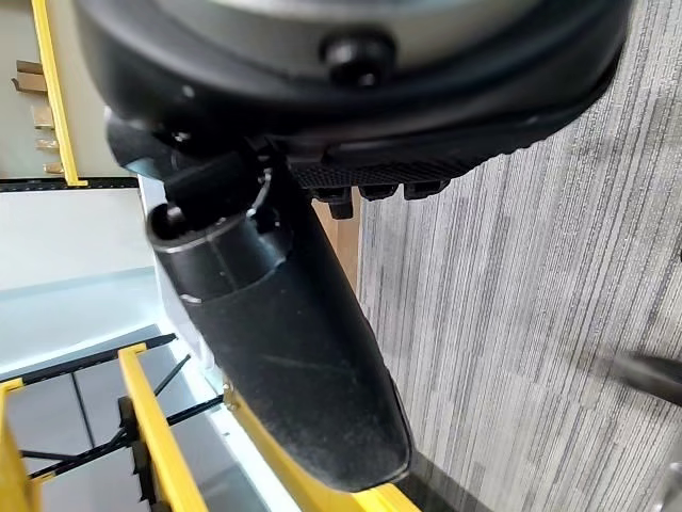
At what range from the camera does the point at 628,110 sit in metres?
0.48

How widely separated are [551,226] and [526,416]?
1.330 ft

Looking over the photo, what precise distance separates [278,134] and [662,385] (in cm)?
71.9

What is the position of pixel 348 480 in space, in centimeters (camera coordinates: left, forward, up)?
(-0.3, 9.2, -6.2)

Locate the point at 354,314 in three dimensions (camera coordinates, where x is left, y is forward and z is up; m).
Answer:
(-0.004, 0.078, -0.012)

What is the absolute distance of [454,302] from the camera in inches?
30.77

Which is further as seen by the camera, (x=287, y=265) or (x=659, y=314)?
(x=659, y=314)

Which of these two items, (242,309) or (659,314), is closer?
(242,309)

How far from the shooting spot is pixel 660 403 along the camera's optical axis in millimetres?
505

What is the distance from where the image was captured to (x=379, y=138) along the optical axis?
0.202 feet

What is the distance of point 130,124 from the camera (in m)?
0.06

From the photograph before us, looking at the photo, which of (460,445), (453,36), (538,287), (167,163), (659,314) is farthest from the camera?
(460,445)

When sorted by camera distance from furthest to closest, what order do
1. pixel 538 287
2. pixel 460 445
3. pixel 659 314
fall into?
pixel 460 445
pixel 538 287
pixel 659 314

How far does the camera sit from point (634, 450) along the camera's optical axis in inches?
21.28

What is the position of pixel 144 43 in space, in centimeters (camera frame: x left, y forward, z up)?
(2.8, 4.7, 3.2)

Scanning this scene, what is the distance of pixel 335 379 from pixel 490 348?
756 mm

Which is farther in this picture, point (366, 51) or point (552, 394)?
point (552, 394)

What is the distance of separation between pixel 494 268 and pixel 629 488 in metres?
0.45

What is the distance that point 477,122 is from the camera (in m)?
0.06

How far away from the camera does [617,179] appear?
50.6 centimetres

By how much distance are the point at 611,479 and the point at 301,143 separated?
2.734 feet

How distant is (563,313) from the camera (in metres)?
0.60

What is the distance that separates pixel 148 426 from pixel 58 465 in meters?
0.63
